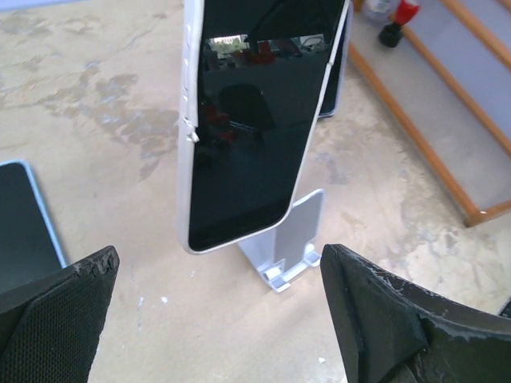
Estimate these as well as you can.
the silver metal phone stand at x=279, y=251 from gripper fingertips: 188 mm
